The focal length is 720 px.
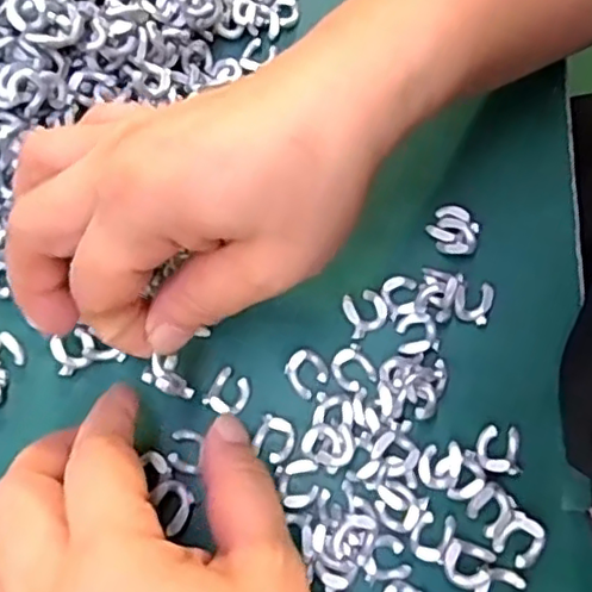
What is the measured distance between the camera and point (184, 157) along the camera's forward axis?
7.45 inches

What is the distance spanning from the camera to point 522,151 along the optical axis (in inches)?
11.15

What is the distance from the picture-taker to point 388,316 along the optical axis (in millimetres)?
269

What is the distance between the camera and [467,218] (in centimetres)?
27.3

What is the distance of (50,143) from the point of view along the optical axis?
22.8cm

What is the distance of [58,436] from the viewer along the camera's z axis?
9.70 inches

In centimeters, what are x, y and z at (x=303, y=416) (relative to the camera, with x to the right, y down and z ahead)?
(0.3, 4.2, 26.4)

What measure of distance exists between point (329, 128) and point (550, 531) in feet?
0.517

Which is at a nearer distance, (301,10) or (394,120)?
(394,120)

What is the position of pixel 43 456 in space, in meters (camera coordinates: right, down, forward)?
(-0.078, 0.049, 0.235)

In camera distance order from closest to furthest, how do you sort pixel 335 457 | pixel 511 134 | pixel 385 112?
pixel 385 112
pixel 335 457
pixel 511 134

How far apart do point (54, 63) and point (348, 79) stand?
0.133 m

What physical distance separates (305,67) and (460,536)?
0.539ft

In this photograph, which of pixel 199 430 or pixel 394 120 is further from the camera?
pixel 199 430

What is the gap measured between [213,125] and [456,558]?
162 millimetres

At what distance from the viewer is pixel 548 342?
0.265m

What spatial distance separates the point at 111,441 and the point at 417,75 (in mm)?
140

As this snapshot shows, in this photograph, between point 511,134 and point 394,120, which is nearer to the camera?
point 394,120

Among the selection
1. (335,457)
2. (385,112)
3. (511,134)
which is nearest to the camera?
(385,112)

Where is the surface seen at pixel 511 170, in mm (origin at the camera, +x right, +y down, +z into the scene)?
(87, -50, 282)

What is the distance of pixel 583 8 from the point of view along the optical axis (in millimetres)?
222

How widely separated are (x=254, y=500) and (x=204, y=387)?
5.9 cm

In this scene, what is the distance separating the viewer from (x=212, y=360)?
27.4 centimetres
